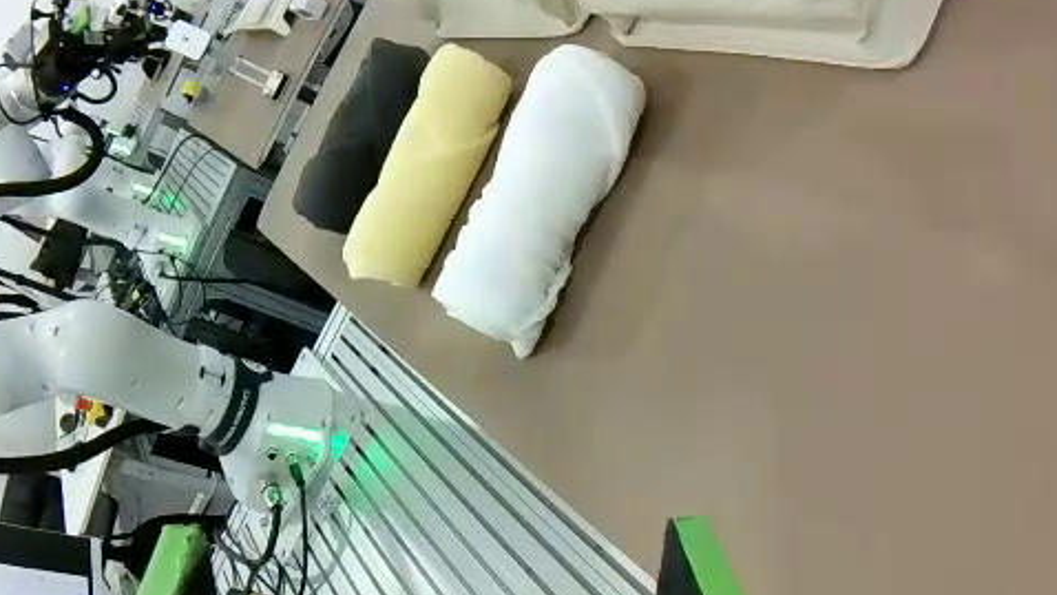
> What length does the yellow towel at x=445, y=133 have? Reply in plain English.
209 millimetres, roughly.
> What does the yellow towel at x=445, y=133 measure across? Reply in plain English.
73 millimetres
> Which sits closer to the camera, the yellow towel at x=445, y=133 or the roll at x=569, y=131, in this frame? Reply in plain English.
The roll, I think.
